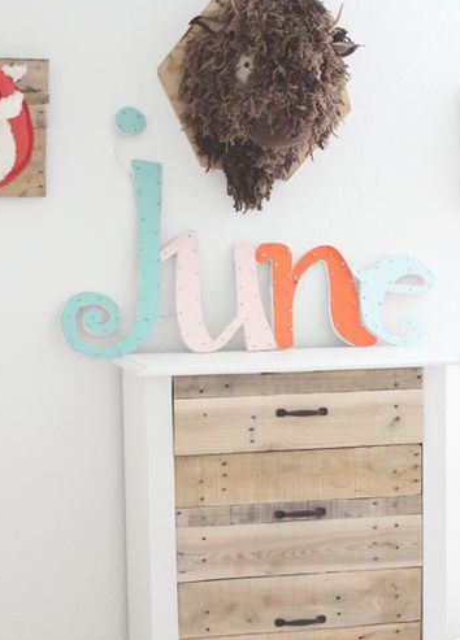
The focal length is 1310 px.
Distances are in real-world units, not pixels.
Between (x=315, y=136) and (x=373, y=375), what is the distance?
590 mm

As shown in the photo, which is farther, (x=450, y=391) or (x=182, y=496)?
(x=450, y=391)

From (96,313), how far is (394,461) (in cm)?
81

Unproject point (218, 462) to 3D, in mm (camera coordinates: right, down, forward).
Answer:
(-25, 318, 2919)

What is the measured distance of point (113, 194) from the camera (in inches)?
128

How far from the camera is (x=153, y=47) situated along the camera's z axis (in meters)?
3.25

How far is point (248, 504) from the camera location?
9.62 ft

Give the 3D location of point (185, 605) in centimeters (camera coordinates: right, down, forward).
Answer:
(-10, 64, 291)

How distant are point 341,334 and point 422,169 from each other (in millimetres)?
482

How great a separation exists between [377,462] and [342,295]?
0.53m

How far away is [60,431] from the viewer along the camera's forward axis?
3238 millimetres

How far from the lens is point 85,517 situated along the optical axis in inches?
128

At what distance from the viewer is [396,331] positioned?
133 inches

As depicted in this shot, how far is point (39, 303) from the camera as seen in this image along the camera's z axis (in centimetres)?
322

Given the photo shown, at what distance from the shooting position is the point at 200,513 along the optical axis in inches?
115

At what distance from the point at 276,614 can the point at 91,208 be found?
1078 mm

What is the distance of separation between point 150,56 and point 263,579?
1294 millimetres

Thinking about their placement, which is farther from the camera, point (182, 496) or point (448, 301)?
point (448, 301)

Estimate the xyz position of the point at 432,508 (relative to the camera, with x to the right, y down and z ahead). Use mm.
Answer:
(466, 434, 3009)

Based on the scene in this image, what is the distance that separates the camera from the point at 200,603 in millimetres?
2915
